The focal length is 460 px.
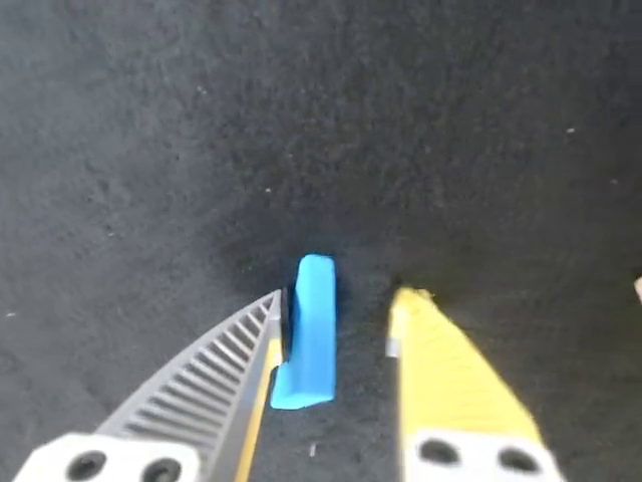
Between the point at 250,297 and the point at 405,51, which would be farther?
the point at 250,297

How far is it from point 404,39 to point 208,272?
0.07 metres

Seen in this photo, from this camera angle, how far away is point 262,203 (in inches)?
4.48

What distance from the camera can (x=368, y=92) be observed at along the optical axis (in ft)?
0.34

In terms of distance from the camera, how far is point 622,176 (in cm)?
10.5

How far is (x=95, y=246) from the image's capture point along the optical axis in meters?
0.12

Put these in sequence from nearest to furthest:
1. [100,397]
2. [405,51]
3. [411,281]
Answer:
[405,51], [411,281], [100,397]

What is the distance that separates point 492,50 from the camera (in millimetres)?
97

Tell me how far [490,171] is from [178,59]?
7.6cm

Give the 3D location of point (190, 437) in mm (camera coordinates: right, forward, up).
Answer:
(-21, 79, -35)

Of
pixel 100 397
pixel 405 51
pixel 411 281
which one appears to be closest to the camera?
pixel 405 51

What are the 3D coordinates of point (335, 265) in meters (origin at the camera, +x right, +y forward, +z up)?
(0.007, 0.119, -0.008)

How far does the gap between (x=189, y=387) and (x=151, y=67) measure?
0.07 metres

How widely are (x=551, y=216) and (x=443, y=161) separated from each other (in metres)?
0.03

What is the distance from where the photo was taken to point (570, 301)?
118 millimetres

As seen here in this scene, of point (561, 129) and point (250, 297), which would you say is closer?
point (561, 129)

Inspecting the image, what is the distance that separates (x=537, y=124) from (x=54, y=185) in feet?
0.38

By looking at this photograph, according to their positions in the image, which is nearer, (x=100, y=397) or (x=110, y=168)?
(x=110, y=168)

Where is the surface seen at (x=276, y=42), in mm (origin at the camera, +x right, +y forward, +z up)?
(-7, 99, 42)

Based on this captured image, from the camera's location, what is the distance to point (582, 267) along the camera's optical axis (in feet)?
0.37

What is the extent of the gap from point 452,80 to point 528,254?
1.85 inches

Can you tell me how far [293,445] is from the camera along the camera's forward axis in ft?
0.47

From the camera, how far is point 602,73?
9.7 centimetres
